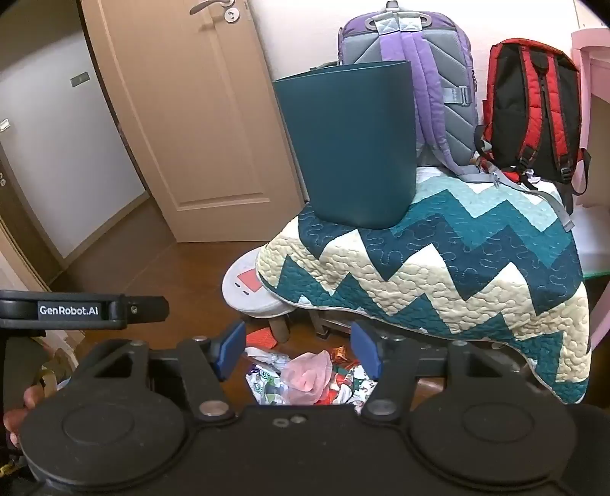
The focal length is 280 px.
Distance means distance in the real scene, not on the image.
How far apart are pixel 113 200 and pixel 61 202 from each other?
0.51m

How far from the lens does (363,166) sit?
1.463ft

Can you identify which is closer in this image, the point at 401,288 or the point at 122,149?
the point at 401,288

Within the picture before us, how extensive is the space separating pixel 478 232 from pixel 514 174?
0.834 ft

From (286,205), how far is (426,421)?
110.4 cm

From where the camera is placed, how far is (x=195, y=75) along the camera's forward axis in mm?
819

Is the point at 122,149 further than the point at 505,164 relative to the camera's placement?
Yes

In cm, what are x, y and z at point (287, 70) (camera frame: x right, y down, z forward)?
(-4.8, -64.4, 82.1)

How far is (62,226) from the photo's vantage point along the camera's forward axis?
1.67 meters

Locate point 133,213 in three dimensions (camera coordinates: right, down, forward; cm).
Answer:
(-146.1, -39.1, 214.4)

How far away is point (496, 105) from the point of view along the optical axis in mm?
495

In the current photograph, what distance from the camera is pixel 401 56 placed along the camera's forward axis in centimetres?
47.5

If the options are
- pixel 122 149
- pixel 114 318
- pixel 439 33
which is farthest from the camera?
pixel 122 149

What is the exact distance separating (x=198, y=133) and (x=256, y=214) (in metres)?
0.42

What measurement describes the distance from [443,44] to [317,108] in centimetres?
35.8

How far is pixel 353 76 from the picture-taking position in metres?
0.34

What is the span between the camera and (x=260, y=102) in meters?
0.84

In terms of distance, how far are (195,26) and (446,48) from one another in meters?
0.80

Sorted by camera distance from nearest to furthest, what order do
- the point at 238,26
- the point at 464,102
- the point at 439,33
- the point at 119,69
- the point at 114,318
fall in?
the point at 114,318
the point at 439,33
the point at 464,102
the point at 238,26
the point at 119,69

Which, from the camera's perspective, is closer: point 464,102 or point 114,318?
point 114,318

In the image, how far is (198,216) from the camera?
1.31 m

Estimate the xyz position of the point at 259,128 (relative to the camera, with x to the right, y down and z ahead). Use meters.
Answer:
(-0.145, -0.455, 0.917)

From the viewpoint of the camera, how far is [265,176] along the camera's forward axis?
1.05 meters
